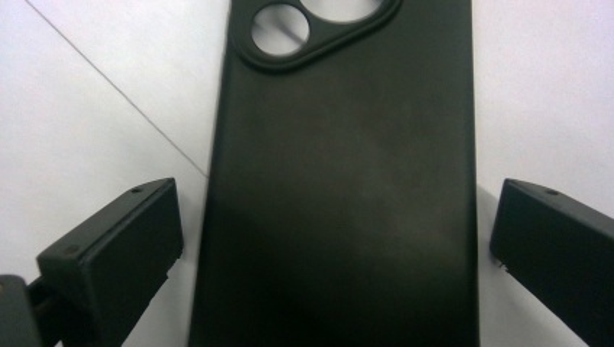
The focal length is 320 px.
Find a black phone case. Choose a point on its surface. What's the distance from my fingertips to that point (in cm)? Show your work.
Where the fingertips would meet: pixel (331, 191), depth ≈ 11.2 cm
Black phone case: pixel (339, 255), depth ≈ 8.1 cm
Forward = object depth - fingertip depth = 8.1 - 11.2 = -3.1 cm
Right of the fingertips ≈ 0.0 cm
Down from the fingertips ≈ 1.5 cm
Distance = sqrt(forward^2 + right^2 + down^2) = sqrt((-3.1)^2 + 0.0^2 + 1.5^2) = 3.4 cm
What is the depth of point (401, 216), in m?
0.082
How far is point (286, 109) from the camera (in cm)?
8.5
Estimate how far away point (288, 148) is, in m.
0.084
